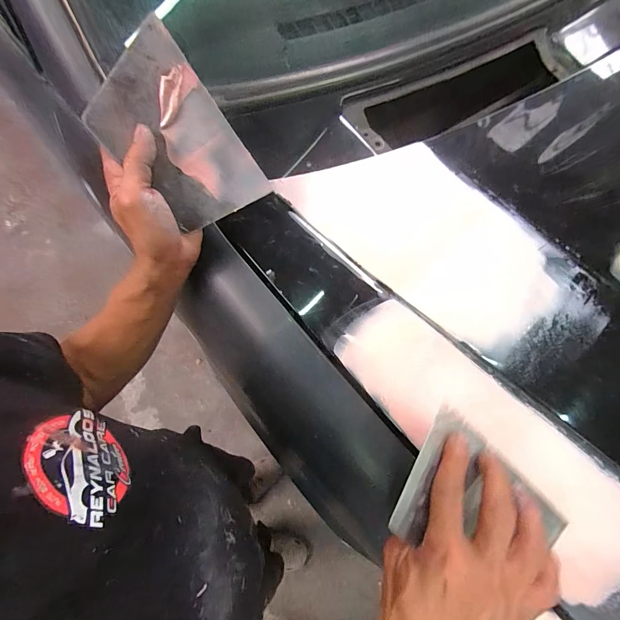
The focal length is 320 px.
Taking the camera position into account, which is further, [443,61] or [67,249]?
[67,249]

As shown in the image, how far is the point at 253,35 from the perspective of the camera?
0.366 m

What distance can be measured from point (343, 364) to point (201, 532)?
0.208 metres

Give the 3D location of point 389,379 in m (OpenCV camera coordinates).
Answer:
(0.079, 0.071, 0.317)

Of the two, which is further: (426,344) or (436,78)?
(436,78)

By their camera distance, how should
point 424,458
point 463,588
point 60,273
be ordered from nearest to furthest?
1. point 463,588
2. point 424,458
3. point 60,273

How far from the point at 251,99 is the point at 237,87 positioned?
0.058 ft

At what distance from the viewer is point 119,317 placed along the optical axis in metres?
0.340

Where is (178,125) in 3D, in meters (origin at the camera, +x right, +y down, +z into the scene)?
(-0.109, -0.152, 0.283)

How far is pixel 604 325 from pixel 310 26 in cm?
49.2

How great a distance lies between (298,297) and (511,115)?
1.173 ft

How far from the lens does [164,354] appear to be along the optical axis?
4.712 feet

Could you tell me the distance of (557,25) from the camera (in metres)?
0.485

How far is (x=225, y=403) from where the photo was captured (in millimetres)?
1380

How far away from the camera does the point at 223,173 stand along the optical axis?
0.996 ft

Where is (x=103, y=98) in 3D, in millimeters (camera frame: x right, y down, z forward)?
(-161, -164, 269)

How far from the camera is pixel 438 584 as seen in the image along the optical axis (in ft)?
0.602

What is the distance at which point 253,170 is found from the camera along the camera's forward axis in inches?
12.09

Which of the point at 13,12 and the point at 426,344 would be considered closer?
the point at 426,344

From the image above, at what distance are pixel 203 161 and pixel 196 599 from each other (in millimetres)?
367

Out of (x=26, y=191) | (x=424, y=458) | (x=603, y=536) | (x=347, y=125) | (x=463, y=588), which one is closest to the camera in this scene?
(x=463, y=588)

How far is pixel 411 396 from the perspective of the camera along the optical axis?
0.313m

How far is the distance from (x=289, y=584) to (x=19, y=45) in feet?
4.811
